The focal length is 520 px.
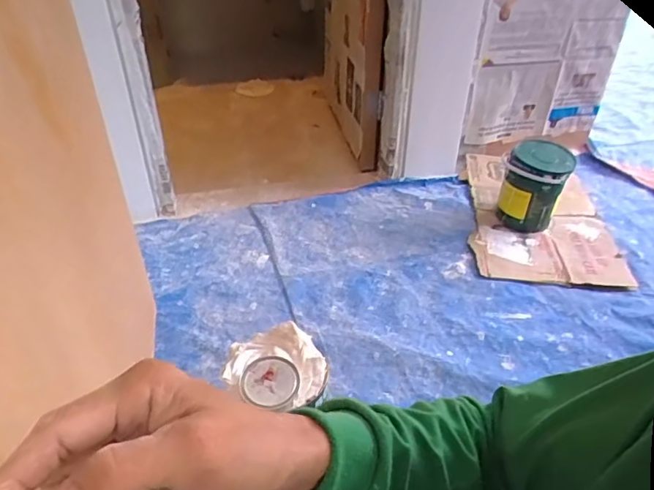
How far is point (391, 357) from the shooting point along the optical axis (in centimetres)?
119.7

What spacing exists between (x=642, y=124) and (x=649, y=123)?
30 millimetres

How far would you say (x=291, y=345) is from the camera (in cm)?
93.5

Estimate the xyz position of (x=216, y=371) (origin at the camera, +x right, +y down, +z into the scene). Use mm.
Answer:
(-248, 284, 1169)

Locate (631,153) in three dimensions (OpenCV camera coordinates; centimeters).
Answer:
(122.8, -36.7, 210.4)

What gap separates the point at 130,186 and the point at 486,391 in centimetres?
114.0

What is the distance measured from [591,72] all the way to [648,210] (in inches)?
23.79

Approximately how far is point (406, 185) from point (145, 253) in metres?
0.881

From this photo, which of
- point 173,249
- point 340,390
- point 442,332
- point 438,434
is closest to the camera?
point 438,434

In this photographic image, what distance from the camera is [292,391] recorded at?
0.841 m

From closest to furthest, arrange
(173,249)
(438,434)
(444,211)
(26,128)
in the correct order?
(438,434) < (26,128) < (173,249) < (444,211)

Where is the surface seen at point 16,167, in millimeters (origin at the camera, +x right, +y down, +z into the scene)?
(-331, -83, 557)

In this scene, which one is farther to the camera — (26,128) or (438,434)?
(26,128)

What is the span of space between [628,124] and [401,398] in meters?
2.043

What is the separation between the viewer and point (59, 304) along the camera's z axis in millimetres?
623

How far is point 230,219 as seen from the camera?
64.31 inches

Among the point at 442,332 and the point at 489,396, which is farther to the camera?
the point at 442,332

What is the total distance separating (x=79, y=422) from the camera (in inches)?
8.58

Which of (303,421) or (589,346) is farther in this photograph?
(589,346)

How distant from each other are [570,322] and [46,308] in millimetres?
1173

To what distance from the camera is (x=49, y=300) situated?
59.7cm

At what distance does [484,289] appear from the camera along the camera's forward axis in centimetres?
139.0

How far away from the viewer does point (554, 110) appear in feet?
6.589
